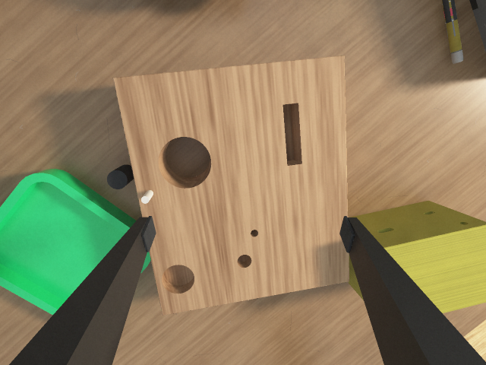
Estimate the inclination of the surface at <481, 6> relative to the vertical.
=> ~0°
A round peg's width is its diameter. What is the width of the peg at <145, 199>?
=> ~0.2 inches
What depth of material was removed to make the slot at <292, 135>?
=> ~0.9 inches
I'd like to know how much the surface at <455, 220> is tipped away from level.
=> ~90°
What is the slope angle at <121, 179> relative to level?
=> ~0°
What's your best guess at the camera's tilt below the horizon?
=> ~75°
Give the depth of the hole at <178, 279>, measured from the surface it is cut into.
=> ~0.5 inches
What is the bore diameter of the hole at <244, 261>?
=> ~0.5 inches
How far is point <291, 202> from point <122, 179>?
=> ~5.6 inches
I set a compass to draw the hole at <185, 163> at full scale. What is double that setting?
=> ~1.6 inches
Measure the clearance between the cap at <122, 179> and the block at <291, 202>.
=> ~0.3 inches
